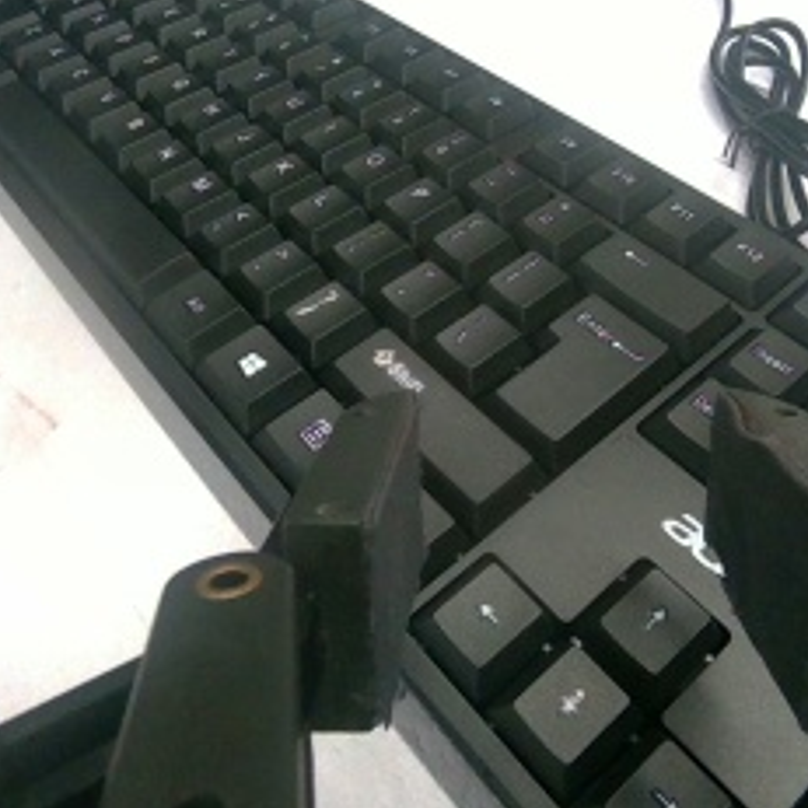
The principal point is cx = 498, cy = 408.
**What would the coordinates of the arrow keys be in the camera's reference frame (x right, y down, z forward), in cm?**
(-0.1, 3.4, 12.3)

